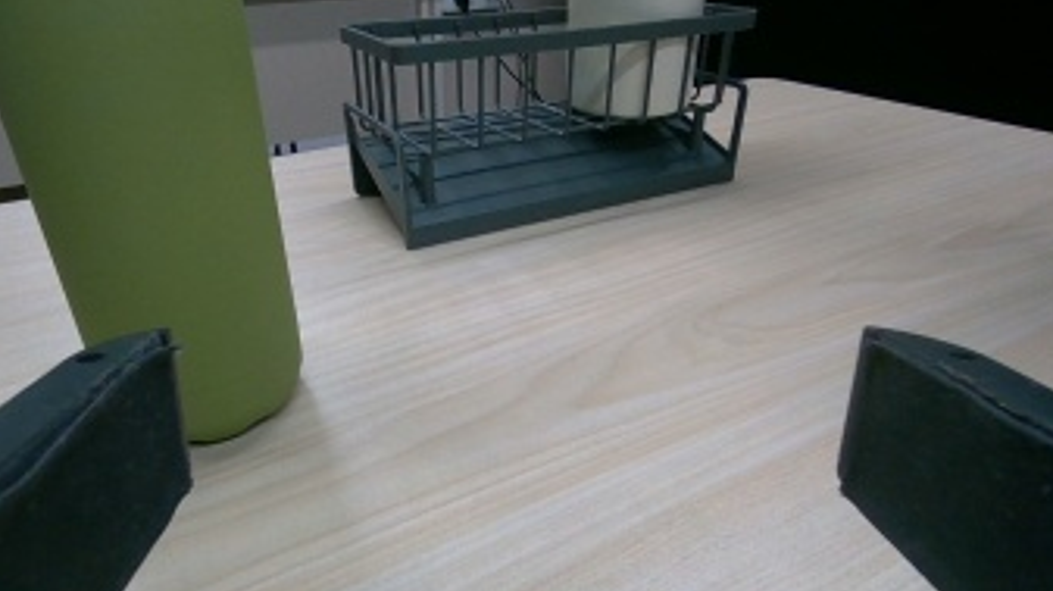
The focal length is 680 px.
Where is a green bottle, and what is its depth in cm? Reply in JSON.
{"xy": [101, 4], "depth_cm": 16.2}
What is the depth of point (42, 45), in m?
0.163
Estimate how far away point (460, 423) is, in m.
0.237
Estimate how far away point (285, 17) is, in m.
1.528
